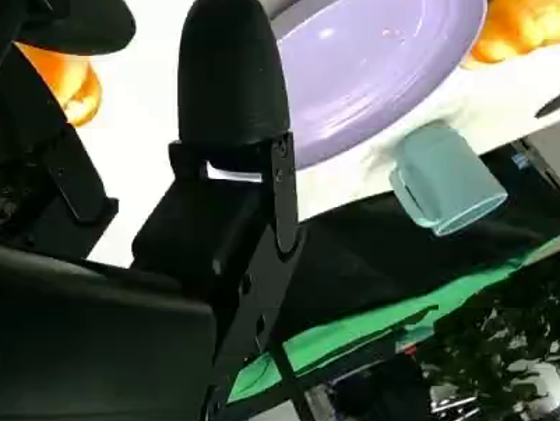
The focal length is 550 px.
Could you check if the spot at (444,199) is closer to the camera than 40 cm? No
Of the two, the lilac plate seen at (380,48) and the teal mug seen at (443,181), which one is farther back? The teal mug
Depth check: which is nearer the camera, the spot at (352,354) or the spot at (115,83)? The spot at (115,83)
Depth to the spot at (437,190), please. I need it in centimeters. Approx. 53.3 cm
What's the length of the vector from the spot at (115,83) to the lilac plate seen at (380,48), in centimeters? Approx. 18.0 cm
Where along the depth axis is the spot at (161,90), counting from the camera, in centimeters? Approx. 29.9 cm
